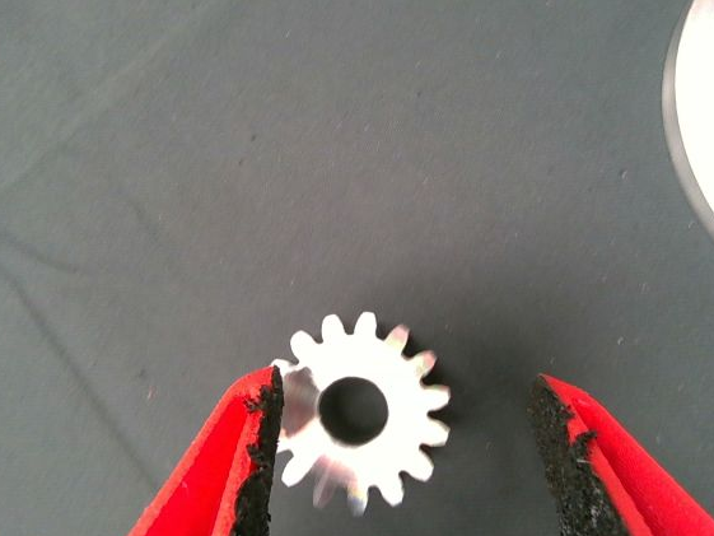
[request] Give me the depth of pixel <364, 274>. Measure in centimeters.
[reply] Pixel <364, 274> sits 14 cm from the camera.
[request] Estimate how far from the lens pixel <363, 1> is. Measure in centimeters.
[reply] From the viewpoint of this photo, pixel <363, 1> is 15 cm away.
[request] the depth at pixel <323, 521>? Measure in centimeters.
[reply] Relative to the camera, pixel <323, 521> sits at a depth of 13 cm.
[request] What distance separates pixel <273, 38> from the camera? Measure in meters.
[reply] Pixel <273, 38> sits 0.15 m from the camera.
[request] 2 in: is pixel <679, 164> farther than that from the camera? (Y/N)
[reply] Y
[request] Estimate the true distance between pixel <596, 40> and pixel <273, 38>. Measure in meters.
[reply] The distance of pixel <596, 40> from pixel <273, 38> is about 0.09 m.
